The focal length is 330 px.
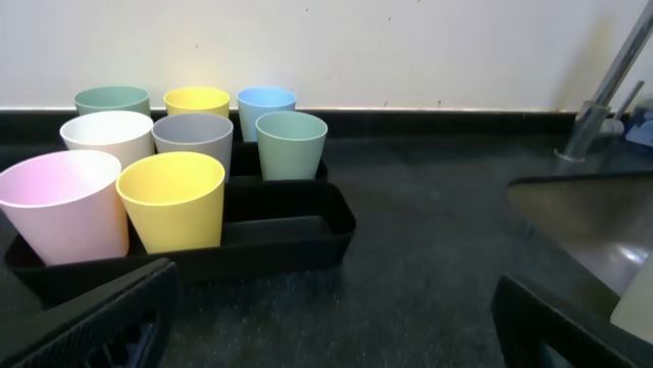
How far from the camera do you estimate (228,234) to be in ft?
1.077

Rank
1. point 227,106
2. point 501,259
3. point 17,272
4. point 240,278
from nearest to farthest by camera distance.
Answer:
point 17,272 → point 240,278 → point 501,259 → point 227,106

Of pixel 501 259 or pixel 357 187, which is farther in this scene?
pixel 357 187

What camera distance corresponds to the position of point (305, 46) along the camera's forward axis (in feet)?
1.527

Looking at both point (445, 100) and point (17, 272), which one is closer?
point (17, 272)

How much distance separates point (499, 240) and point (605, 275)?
103mm

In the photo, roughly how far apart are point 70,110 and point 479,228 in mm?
537

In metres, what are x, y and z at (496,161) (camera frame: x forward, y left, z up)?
(0.561, -0.302, 0.041)

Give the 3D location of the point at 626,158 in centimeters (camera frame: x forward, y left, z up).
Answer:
(59.2, -55.6, 4.7)

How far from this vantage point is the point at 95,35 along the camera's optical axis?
0.391 meters

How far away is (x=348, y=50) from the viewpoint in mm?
485

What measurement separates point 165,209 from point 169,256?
1.79 inches

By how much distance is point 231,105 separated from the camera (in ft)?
1.583

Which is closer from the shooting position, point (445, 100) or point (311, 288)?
point (311, 288)

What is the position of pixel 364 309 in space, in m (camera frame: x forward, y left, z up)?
(0.274, -0.038, -0.103)

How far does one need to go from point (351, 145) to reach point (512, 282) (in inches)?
18.87

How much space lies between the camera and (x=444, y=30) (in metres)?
0.512

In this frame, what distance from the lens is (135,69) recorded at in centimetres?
42.1

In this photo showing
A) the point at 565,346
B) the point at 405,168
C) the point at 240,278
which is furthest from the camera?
the point at 405,168

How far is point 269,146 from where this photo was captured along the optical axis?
1.115ft

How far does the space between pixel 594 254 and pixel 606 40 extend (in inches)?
17.89

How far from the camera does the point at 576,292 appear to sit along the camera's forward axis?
31.4 centimetres
